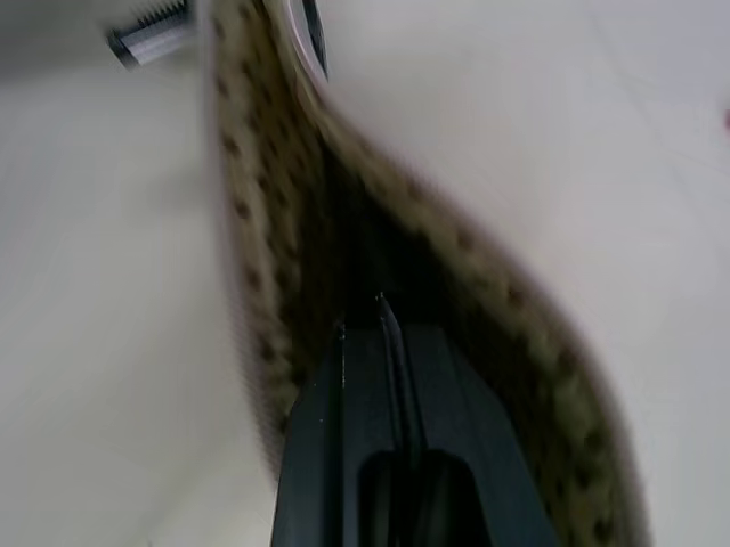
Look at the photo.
Q: Check whether the distance from the camera to the spot at pixel (440, 340) is below 9.8 cm. Answer yes or no.
A: yes
Q: How far is the spot at pixel (349, 367) from me, looking through this camera? Answer in cm.
A: The depth is 7.1 cm.
Q: Guess how far the spot at pixel (435, 372) is from the lens. Answer in cm.
A: Its depth is about 7.0 cm.
Q: what depth is the spot at pixel (340, 392) at
Answer in cm.
A: It's roughly 6.8 cm from the lens.
Q: Estimate how far from the lens the spot at pixel (379, 389) is. Answer in cm.
A: About 6.7 cm.
Q: Need depth of the spot at pixel (536, 367) from the camera. Answer in cm.
A: Around 7.9 cm.
